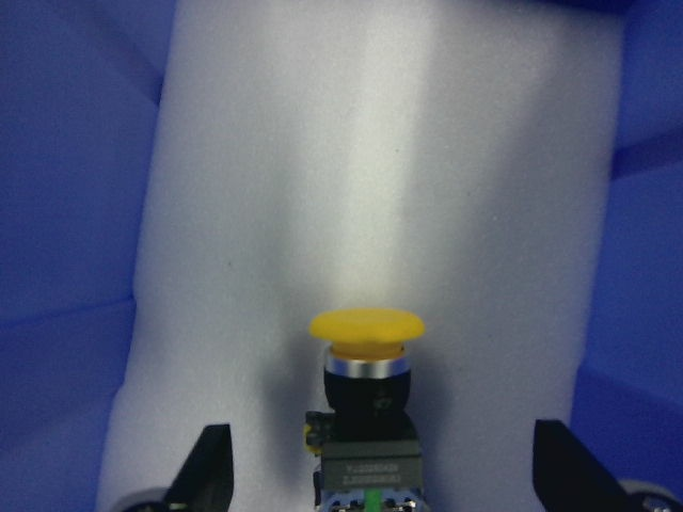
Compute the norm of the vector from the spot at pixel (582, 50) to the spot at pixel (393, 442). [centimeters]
Roughly 16.7 cm.
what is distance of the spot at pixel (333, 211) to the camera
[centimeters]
The spot at pixel (333, 211) sits about 19.4 cm away.
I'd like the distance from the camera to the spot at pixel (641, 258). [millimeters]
Roughly 171 mm from the viewpoint.
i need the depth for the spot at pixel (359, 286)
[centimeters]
Roughly 19.4 cm from the viewpoint.
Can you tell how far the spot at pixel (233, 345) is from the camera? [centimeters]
19.1 cm or so.
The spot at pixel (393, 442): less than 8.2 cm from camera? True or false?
false
